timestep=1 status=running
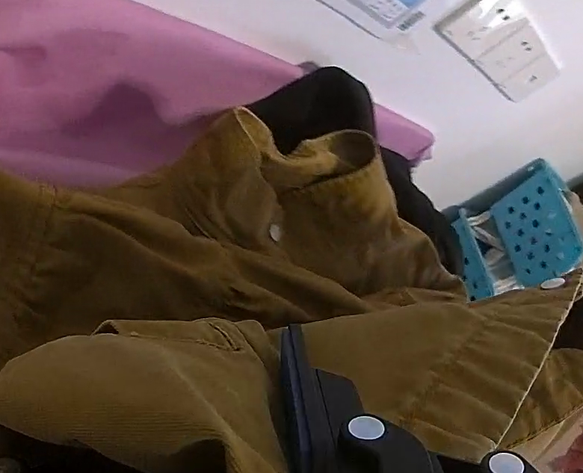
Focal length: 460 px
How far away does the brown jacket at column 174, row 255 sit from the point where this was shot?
Roughly 0.206 m.
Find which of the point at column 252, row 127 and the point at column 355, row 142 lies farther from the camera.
The point at column 355, row 142.
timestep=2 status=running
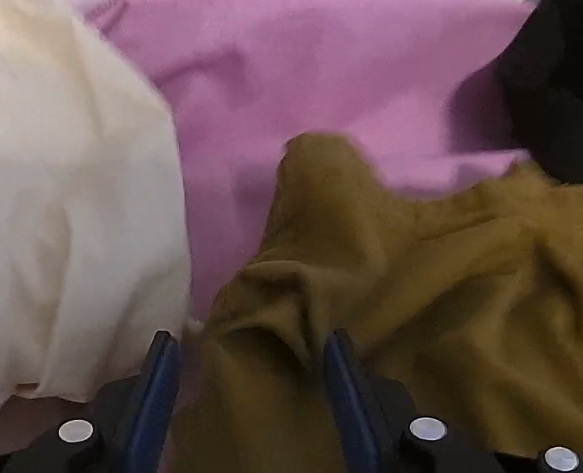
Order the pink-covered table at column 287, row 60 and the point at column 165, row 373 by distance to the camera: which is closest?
The point at column 165, row 373.
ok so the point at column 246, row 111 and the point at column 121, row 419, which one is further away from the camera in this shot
The point at column 246, row 111.
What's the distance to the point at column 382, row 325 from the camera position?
Roughly 0.131 m.
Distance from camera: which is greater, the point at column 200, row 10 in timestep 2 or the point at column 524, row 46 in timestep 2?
The point at column 524, row 46 in timestep 2.
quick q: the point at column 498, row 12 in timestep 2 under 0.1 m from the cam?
No.
